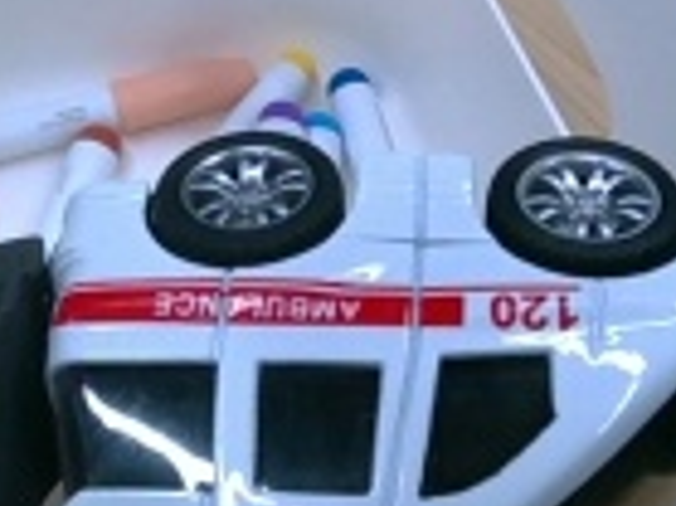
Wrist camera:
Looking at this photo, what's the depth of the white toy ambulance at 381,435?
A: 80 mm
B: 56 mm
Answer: A
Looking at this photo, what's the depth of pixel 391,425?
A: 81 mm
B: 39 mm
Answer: A
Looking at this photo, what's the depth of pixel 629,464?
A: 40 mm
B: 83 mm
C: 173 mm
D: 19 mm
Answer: B
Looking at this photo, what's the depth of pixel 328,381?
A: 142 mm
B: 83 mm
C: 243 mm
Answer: B
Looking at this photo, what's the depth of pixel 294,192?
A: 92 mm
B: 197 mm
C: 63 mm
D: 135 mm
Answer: A
